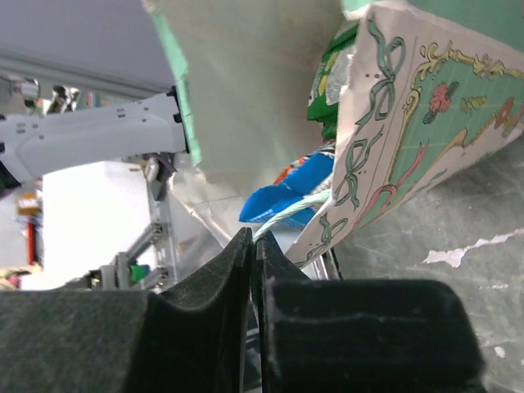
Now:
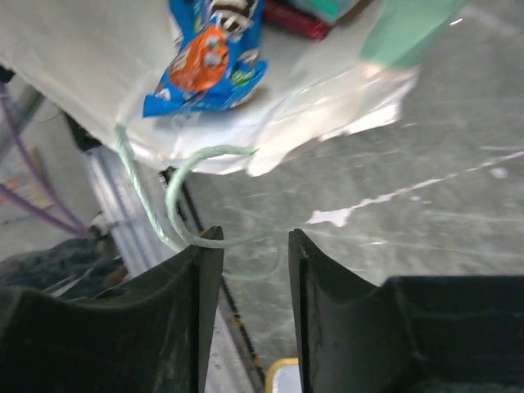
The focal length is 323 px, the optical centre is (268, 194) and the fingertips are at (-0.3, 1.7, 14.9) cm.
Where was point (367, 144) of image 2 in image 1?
[477, 187]
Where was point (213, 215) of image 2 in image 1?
[346, 253]
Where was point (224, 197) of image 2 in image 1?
[354, 238]
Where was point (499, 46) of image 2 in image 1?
out of view
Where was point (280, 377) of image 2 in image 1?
out of view
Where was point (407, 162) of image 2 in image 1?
[522, 201]
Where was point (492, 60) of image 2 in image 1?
out of view
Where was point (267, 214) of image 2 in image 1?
[388, 253]
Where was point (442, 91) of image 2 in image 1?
out of view
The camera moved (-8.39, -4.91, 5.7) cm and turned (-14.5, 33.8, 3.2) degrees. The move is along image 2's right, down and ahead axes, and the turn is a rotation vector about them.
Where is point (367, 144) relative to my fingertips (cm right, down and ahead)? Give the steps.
Same point in image 1: (477, 187)
Lens distortion: small
Without the rotation = (477, 187) rotated by (14.5, -33.8, -3.2) degrees = (263, 104)
Disparity in x = 263 - 367 = -104 px
Pixels from centre = 263 - 268 = -5 px
Depth = (focal length · move right - pixels from centre · move ahead) / disparity = (323 · (-8.39) - (-5) · 5.7) / (-104) = (-2709.97 - (-28.5)) / (-104) = -2681.47 / (-104) = 25.8 cm
Right of the camera = (x - centre x) · depth / focal length = (367 - 268) · 25.8 / 323 = 7.9 cm
Down from the camera = (y - centre y) · depth / focal length = (144 - 194) · 25.8 / 323 = -4.0 cm
From the fingertips = (right, down, depth) - fingertips = (7.9, -4.0, 25.8) - (-0.3, 1.7, 14.9) = (8.2, -5.7, 10.9) cm
Would the fingertips close on that exact spot? no
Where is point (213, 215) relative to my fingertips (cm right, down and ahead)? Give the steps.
Same point in image 1: (346, 253)
Lens distortion: small
Without the rotation = (346, 253) rotated by (14.5, -33.8, -3.2) degrees = (149, 170)
Disparity in x = 149 - 213 = -64 px
Pixels from centre = 149 - 268 = -119 px
Depth = (focal length · move right - pixels from centre · move ahead) / disparity = (323 · (-8.39) - (-119) · 5.7) / (-64) = (-2709.97 - (-678.3)) / (-64) = -2031.67 / (-64) = 31.7 cm
Right of the camera = (x - centre x) · depth / focal length = (213 - 268) · 31.7 / 323 = -5.4 cm
Down from the camera = (y - centre y) · depth / focal length = (215 - 194) · 31.7 / 323 = 2.1 cm
From the fingertips = (right, down, depth) - fingertips = (-5.4, 2.1, 31.7) - (-0.3, 1.7, 14.9) = (-5.1, 0.4, 16.8) cm
Would the fingertips close on that exact spot? no
